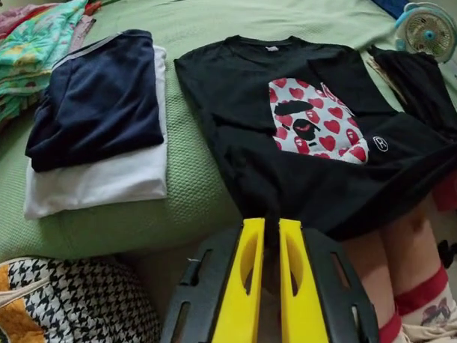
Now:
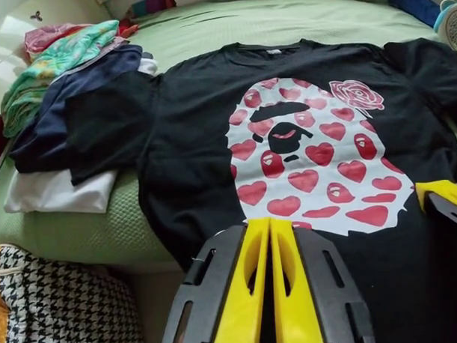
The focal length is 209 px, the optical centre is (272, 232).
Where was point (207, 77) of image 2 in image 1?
[224, 70]
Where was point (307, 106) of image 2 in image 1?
[311, 105]
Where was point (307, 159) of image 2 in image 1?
[322, 147]
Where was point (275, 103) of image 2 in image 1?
[288, 101]
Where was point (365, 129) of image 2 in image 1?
[352, 125]
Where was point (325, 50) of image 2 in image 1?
[312, 49]
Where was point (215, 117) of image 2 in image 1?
[246, 111]
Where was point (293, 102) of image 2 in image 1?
[300, 101]
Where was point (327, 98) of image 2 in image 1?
[322, 98]
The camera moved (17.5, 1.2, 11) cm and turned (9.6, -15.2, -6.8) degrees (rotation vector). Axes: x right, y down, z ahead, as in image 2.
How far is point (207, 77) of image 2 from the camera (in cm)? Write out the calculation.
Match in image 1: (224, 70)
Lens distortion: too large to triangulate
Depth ~ 34.8 cm
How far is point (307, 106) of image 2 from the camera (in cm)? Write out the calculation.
Match in image 1: (311, 105)
Lens distortion: too large to triangulate
Depth ~ 31.2 cm
